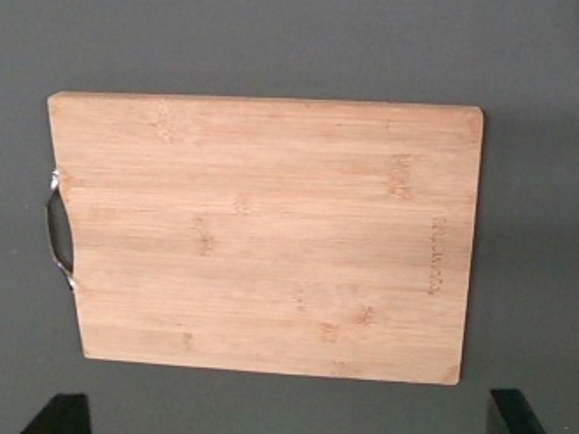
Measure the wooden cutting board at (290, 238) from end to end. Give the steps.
Physical span ~ 32.4 cm
Endpoints: (70, 229), (470, 246)
Span in the image = sqrt((470 - 70)**2 + (246 - 229)**2) = 400 px
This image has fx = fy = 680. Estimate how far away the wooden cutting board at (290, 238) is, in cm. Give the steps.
Distance from the camera = focal length * physical span / span in the image = 680 * 32.4 / 400 = 55.1 cm
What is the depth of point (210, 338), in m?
0.580
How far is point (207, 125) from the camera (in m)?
0.513
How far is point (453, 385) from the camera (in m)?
0.584
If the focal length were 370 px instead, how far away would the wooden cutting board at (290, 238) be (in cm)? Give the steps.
Distance from the camera = focal length * physical span / span in the image = 370 * 32.4 / 400 = 30.0 cm
